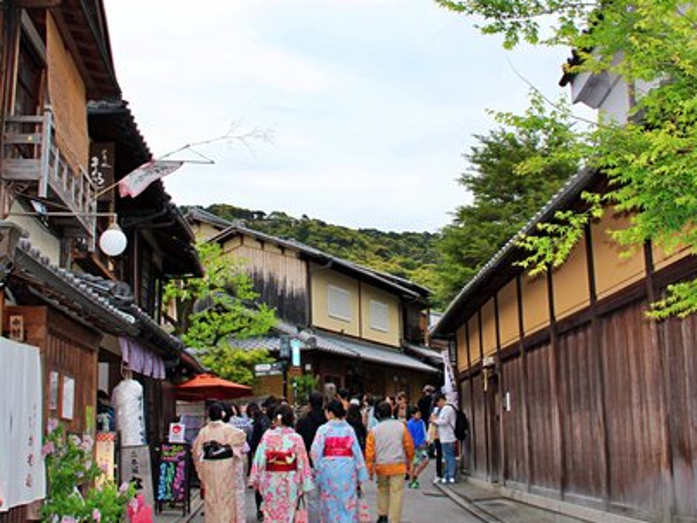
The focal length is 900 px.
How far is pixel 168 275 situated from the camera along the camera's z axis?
87.9ft

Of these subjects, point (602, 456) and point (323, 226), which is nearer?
point (602, 456)

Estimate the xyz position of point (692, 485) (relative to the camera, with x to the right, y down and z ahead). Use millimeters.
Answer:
(3802, 2478, 10066)

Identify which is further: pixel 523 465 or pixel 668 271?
pixel 523 465

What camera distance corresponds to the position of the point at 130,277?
20804mm

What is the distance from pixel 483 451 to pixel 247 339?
42.7 ft

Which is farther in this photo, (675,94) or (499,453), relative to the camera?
(499,453)

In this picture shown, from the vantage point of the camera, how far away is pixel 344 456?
13.3 m

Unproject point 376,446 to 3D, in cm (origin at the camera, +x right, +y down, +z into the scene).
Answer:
(47, 303, 1486)

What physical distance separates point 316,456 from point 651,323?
5.26 meters

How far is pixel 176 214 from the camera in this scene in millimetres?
20496

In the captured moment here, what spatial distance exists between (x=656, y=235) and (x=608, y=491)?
7.20 m

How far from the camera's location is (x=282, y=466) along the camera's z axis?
13.1m

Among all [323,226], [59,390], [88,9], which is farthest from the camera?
[323,226]

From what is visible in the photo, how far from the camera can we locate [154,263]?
24.2 metres

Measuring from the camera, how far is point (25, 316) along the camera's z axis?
9.22 metres

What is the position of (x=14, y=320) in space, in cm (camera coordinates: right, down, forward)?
(-340, 60, 915)

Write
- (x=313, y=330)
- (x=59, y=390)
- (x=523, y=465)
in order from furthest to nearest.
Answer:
1. (x=313, y=330)
2. (x=523, y=465)
3. (x=59, y=390)

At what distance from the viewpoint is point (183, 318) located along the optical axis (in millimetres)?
30669

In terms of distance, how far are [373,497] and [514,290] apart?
5593 millimetres

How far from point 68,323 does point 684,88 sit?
7.26 m

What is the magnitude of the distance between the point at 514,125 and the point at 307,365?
28.0 meters

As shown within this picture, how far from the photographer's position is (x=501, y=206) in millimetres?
37803
